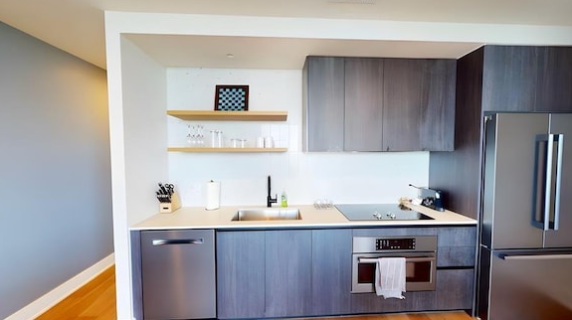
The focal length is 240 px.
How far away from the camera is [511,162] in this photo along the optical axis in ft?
6.23

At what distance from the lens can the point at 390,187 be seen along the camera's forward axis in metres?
2.70

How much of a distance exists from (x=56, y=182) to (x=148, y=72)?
1406 mm

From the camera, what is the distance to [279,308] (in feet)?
6.59

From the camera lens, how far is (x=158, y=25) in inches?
71.3

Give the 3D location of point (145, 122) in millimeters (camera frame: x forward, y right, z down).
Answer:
(2171, -1239, -331)

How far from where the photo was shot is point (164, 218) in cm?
216

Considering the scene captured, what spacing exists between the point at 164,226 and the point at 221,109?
1.23m

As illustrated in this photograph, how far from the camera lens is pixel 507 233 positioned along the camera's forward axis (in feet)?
6.32

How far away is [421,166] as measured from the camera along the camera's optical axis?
2.69 metres

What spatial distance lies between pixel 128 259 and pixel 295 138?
6.00 ft

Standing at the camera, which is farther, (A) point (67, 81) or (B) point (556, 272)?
(A) point (67, 81)

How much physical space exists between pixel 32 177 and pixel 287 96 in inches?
95.5

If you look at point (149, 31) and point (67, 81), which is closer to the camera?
point (149, 31)

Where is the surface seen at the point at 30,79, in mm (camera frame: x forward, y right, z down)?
(2141, -2214, -704)

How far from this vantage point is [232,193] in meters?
2.65

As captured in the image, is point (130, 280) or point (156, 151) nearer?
point (130, 280)

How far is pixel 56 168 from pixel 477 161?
151 inches

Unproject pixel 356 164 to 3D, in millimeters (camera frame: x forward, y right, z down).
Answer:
(2678, 785, 48)

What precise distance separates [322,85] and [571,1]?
5.85 feet

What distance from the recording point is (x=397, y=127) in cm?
228
